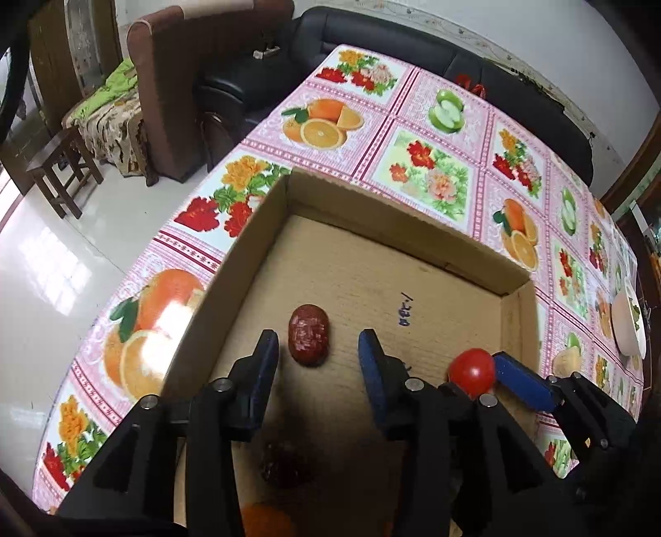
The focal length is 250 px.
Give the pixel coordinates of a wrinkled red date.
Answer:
(309, 340)

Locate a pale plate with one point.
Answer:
(628, 322)

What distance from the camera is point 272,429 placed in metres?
0.12

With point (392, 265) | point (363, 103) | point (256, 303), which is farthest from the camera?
point (363, 103)

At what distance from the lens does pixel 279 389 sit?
12.6 cm

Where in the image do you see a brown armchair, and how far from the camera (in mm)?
(186,83), 759 mm

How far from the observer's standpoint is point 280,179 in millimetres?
149

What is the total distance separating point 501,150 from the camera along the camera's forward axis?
0.24 metres

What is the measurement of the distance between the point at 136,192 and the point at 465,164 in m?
1.53

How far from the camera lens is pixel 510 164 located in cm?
23.9

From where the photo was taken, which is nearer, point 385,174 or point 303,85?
point 385,174

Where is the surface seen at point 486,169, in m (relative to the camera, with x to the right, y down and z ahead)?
(0.200, -0.119, 0.235)

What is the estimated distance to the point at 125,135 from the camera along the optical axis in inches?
35.71

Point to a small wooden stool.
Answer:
(52, 149)

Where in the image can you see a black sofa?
(413, 54)

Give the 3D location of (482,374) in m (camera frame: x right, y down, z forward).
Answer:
(0.095, 0.060, 0.115)

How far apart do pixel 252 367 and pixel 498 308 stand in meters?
0.19

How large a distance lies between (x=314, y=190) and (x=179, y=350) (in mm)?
122

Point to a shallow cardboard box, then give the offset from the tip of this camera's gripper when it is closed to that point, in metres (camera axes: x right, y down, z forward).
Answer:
(247, 256), offset (-0.039, -0.043, 0.009)

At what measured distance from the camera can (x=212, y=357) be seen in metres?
0.12

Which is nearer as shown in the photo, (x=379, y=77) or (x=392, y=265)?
(x=392, y=265)

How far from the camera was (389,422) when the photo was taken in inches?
2.65

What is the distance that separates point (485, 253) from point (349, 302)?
0.338 ft
